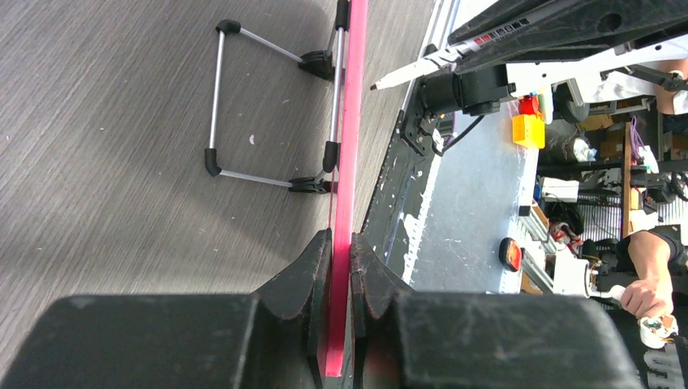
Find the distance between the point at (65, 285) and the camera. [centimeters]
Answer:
25.0cm
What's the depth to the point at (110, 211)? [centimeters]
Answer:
27.1cm
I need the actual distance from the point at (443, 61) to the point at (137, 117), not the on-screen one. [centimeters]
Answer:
24.3cm
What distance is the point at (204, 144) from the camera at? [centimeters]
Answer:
32.6cm
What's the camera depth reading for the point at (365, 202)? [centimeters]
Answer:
48.1cm
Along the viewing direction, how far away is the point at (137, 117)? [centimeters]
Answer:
28.6cm
